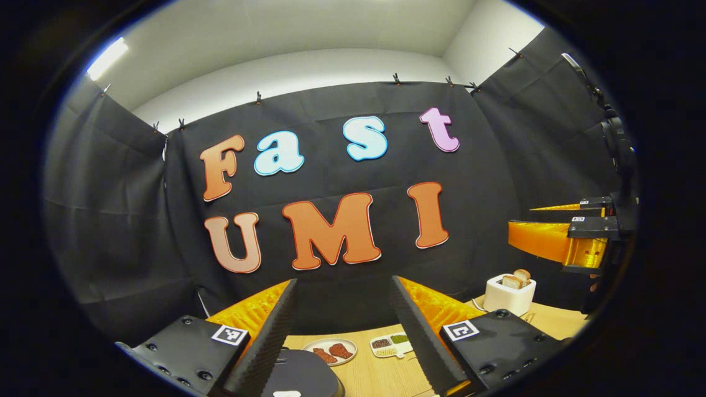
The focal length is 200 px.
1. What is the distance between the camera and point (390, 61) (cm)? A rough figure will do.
~152 cm
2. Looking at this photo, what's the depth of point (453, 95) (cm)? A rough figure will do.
~86 cm
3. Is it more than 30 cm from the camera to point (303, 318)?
yep
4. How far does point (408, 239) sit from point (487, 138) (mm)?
~692 mm
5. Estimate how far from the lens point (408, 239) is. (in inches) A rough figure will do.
~29 in
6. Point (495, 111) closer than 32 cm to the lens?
nope
